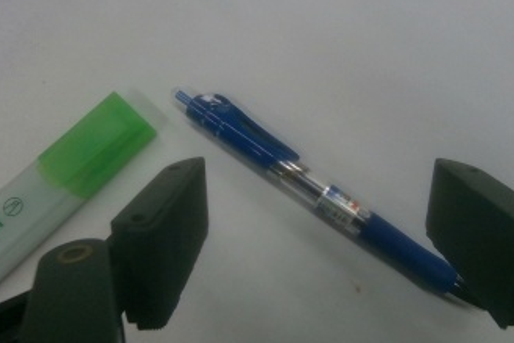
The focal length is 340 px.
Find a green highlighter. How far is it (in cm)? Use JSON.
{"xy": [11, 223], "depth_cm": 12.3}
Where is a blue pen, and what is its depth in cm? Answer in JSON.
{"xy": [212, 111], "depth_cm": 14.1}
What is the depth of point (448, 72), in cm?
15.5
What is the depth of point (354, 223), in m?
0.128
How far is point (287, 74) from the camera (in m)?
0.154
